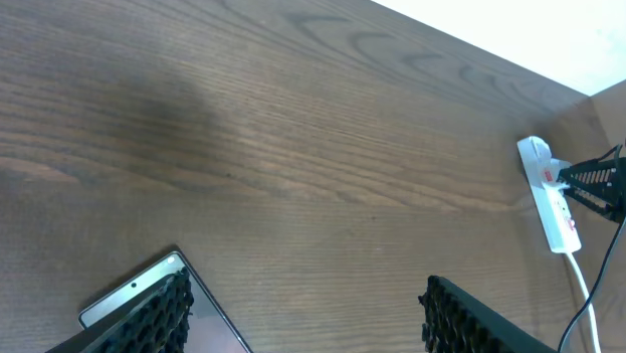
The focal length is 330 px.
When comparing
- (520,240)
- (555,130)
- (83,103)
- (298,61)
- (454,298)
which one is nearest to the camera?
(454,298)

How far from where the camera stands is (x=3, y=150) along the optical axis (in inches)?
9.49

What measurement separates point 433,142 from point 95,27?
1.421 feet

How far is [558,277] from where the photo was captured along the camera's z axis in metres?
0.521

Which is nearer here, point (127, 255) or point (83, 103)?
point (127, 255)

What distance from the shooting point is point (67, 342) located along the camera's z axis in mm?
61

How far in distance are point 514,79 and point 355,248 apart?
589 mm

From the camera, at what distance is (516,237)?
1.655ft

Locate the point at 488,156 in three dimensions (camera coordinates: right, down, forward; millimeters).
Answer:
(295, -34, 544)

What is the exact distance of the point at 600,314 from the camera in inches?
21.43

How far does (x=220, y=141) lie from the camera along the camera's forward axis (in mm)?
325

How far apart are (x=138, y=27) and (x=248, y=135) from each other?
0.152 meters

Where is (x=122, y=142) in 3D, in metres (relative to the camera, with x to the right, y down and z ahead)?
(-0.165, -0.030, 0.282)

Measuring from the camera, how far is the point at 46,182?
9.72 inches

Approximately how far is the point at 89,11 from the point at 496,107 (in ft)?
2.099

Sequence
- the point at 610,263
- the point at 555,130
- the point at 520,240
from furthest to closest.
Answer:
1. the point at 555,130
2. the point at 610,263
3. the point at 520,240

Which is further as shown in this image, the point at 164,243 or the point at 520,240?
the point at 520,240

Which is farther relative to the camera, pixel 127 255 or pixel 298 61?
pixel 298 61

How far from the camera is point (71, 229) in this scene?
24.4 centimetres

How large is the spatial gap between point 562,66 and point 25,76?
97.0cm

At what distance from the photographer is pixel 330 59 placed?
441 millimetres

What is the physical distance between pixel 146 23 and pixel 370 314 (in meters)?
0.377

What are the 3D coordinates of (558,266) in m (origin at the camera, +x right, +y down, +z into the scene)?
(0.407, 0.148, 0.532)
